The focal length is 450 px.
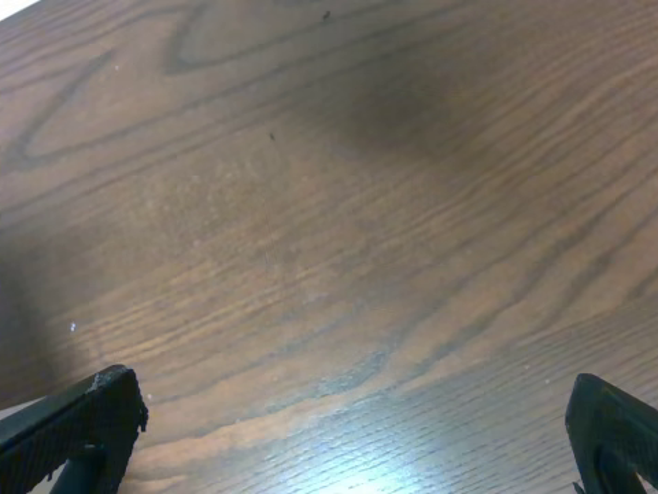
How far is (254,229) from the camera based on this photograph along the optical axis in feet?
0.94

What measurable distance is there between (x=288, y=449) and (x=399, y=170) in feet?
0.60

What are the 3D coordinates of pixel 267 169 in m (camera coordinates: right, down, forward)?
(-0.039, -0.050, 0.289)

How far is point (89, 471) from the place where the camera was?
0.08m

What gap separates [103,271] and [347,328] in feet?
0.55

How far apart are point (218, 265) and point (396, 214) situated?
118 millimetres

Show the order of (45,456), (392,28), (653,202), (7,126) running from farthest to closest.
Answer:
(7,126)
(392,28)
(653,202)
(45,456)

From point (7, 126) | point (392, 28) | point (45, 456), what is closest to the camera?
point (45, 456)

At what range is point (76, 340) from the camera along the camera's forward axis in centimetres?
30.3

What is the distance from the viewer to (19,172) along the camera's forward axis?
1.057 ft

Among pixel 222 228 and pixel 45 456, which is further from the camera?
pixel 222 228

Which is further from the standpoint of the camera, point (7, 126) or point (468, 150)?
point (7, 126)

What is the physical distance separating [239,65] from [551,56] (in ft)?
0.65

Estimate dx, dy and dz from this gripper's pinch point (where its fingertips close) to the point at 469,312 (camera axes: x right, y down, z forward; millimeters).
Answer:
(79, 4, 163)

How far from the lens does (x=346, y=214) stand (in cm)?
27.7

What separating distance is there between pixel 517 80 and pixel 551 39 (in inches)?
1.29

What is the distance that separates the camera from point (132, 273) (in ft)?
0.98

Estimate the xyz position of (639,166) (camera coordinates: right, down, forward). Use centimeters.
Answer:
(18.0, -4.6, 24.7)

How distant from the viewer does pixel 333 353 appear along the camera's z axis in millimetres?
271

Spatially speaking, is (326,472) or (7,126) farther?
(7,126)

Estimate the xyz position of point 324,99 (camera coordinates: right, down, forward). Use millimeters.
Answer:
(-3, -95, 286)

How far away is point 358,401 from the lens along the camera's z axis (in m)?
0.27

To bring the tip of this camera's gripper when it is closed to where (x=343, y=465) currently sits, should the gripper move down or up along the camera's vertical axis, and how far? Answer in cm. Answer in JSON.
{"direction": "down", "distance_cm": 9.6}

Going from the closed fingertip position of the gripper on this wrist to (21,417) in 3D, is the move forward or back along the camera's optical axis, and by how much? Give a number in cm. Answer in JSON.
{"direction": "back", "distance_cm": 2.5}

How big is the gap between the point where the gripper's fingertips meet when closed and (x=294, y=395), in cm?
18.8

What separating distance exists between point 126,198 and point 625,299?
0.32 metres

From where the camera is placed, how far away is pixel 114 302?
300mm
